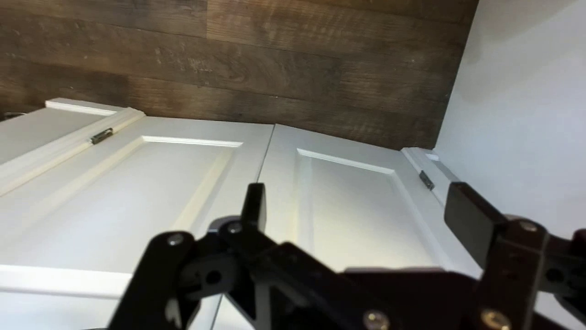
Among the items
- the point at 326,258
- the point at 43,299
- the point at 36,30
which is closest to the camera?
the point at 43,299

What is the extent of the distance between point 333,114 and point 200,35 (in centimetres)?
51.1

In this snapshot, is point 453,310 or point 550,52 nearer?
point 453,310

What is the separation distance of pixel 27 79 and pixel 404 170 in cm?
129.8

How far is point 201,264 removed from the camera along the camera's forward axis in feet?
0.357

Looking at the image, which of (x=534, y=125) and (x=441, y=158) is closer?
(x=534, y=125)

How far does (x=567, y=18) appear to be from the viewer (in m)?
0.675

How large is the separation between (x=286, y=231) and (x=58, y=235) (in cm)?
36.2

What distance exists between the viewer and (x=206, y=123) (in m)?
1.141

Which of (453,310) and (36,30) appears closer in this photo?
(453,310)

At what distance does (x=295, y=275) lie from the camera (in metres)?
0.086

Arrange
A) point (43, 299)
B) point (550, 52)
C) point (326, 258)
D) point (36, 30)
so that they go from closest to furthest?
point (43, 299) → point (326, 258) → point (550, 52) → point (36, 30)

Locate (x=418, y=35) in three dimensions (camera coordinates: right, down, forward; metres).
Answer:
(0.395, -0.417, 1.079)

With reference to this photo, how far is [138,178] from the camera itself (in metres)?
0.736

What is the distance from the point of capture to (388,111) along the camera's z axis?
1.174m

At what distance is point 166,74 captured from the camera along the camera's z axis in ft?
3.750

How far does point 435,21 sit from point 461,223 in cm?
109.7

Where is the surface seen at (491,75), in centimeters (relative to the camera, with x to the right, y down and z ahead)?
(53.3, -24.3, 91.0)

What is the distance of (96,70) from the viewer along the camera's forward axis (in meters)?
1.142

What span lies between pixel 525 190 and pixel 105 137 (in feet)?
3.478

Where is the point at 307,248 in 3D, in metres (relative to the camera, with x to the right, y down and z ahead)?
(0.022, 0.140, 0.570)

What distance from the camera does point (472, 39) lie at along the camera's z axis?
41.03 inches

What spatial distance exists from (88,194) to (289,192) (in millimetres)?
399
